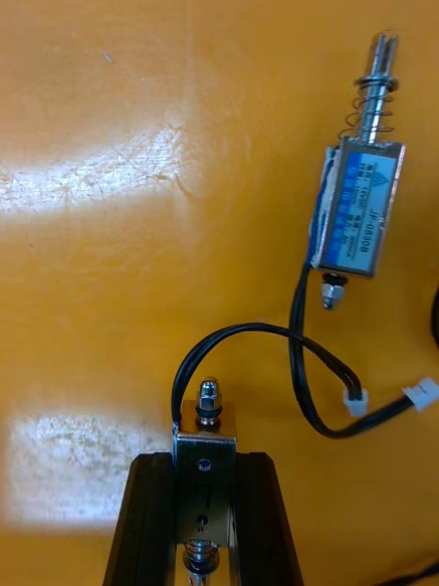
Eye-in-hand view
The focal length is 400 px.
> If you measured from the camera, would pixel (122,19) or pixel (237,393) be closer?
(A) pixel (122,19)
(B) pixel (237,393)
A
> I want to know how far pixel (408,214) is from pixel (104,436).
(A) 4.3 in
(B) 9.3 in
A
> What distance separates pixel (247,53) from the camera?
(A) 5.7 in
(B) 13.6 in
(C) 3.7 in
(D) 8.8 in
C
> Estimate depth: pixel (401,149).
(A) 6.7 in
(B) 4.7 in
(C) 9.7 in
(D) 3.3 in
D
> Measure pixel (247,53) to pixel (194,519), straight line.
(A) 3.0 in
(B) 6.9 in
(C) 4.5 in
C
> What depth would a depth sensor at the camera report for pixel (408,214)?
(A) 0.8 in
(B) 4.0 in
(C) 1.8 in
B
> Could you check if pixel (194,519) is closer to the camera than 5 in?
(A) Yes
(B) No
A
